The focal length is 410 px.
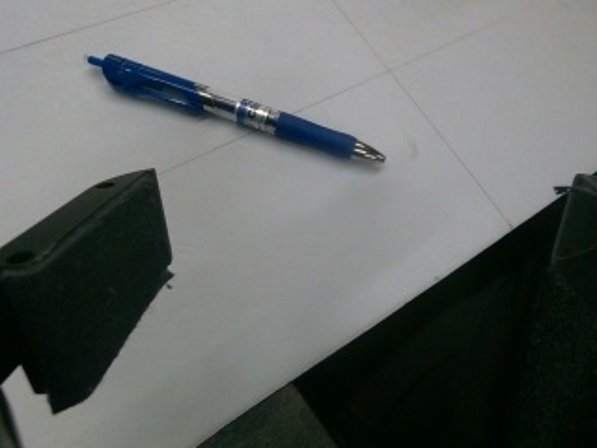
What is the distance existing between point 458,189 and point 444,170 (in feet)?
0.04

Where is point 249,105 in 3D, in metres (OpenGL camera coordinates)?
(-0.023, 0.056, -0.193)

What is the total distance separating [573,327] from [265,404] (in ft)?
0.52

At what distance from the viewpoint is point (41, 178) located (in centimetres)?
18.2

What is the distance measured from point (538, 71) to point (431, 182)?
11.0 cm

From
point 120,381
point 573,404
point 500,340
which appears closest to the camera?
point 120,381

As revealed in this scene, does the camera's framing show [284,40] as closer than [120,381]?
No

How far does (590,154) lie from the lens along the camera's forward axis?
0.697 feet

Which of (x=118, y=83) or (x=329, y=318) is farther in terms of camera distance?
(x=118, y=83)

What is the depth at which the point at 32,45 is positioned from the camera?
8.14 inches

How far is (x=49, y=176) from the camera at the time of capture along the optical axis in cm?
18.3

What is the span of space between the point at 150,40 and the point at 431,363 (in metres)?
0.22

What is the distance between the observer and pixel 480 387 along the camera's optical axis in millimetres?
210

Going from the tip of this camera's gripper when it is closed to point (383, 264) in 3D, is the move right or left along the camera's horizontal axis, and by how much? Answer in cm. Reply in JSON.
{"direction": "right", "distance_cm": 2.4}

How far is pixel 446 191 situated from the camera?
19.7 cm

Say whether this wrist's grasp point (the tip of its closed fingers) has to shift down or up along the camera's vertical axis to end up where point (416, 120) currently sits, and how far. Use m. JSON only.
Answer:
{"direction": "up", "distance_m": 0.050}

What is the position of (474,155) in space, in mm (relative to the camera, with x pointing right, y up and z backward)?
(93, 36, -206)

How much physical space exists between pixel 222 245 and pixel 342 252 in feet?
0.17

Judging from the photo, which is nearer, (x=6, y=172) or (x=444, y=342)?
(x=6, y=172)

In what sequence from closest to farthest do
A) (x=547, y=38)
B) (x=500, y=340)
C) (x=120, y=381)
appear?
(x=120, y=381) → (x=500, y=340) → (x=547, y=38)

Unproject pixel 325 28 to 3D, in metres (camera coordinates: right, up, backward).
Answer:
(0.016, 0.110, -0.227)

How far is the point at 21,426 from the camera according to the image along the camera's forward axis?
149 millimetres

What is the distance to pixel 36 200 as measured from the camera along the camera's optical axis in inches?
7.03

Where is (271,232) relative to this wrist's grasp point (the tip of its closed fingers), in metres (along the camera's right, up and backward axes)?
(-0.026, -0.008, -0.075)

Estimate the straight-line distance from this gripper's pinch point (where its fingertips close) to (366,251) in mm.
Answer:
79

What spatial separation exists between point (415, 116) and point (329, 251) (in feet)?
0.29

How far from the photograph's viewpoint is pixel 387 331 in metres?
0.20
